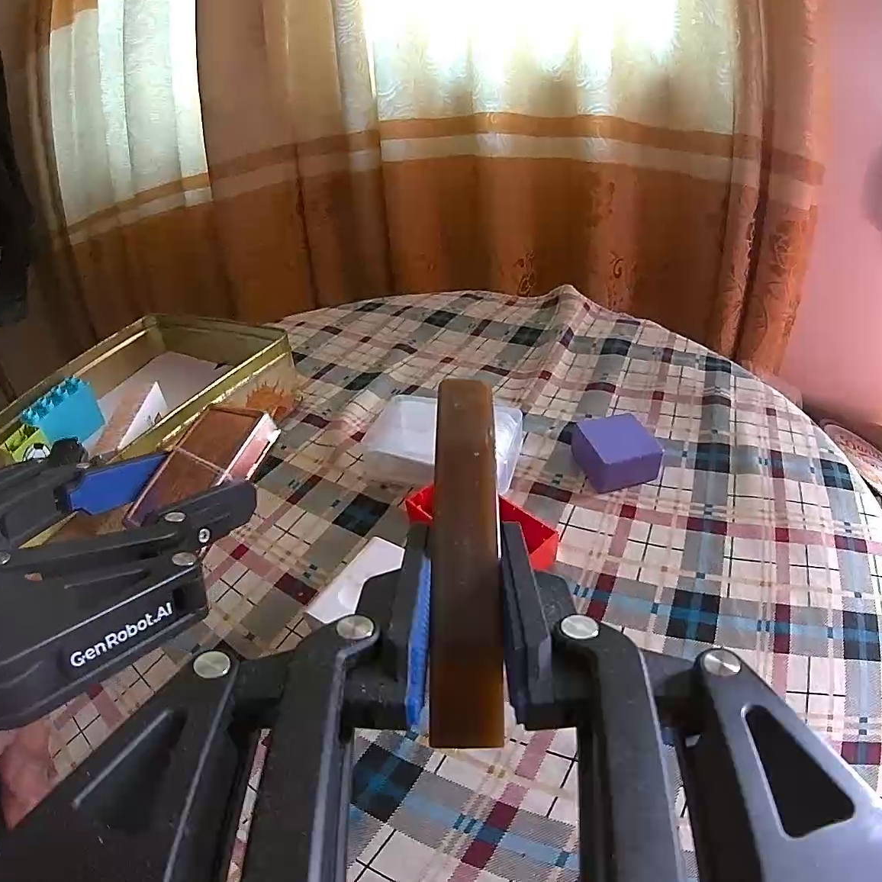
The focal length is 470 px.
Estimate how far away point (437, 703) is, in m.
0.087
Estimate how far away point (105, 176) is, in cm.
85.4
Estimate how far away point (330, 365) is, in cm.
36.6
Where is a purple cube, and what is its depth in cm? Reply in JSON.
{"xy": [617, 453], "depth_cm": 22.9}
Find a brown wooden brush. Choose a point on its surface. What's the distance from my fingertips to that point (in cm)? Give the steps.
Where the fingertips would meet: pixel (463, 545), depth ≈ 12.9 cm
Brown wooden brush: pixel (465, 594), depth ≈ 10.0 cm
Ahead = object depth - fingertip depth = 10.0 - 12.9 = -2.9 cm
Right of the fingertips ≈ 0.0 cm
Down from the fingertips ≈ 0.4 cm
Total distance = √(ahead² + right² + down²) = √((-2.9)² + 0.0² + 0.4²) = 2.9 cm
